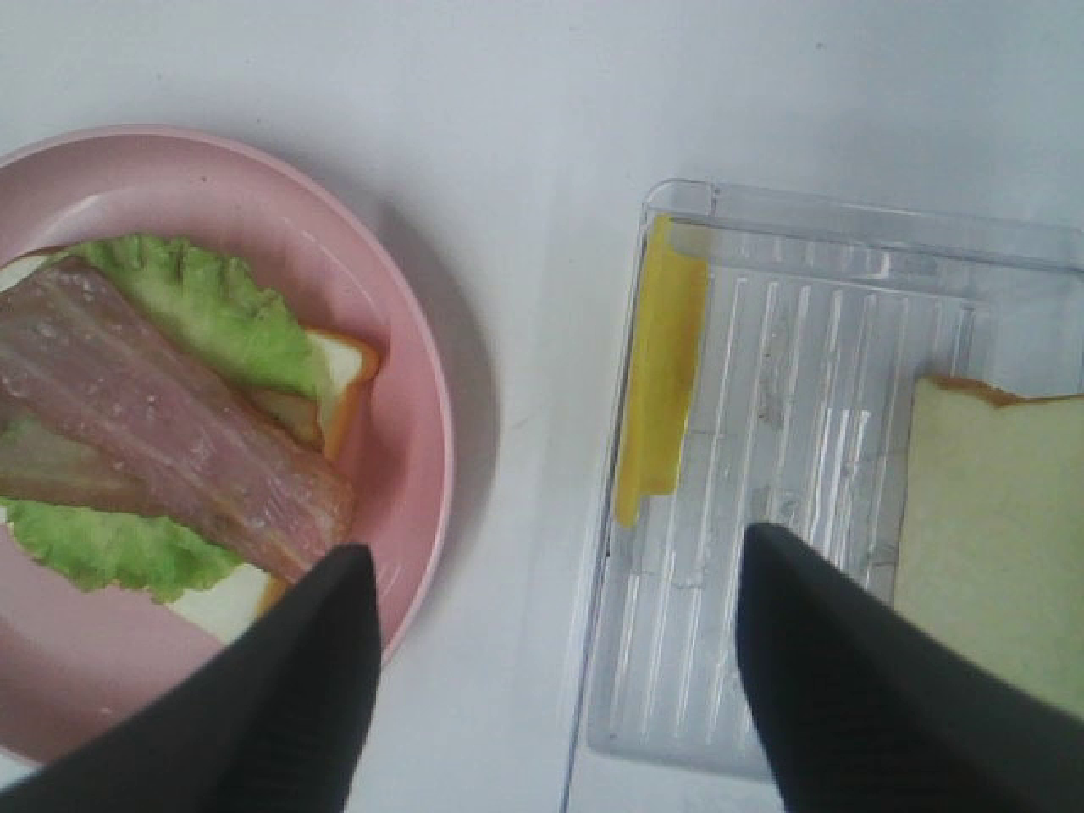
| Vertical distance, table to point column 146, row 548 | 2.7 centimetres |
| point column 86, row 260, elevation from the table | 3.0 centimetres |
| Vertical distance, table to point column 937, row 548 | 3.0 centimetres |
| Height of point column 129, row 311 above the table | 3.2 centimetres |
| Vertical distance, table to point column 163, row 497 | 3.1 centimetres |
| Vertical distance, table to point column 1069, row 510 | 7.6 centimetres |
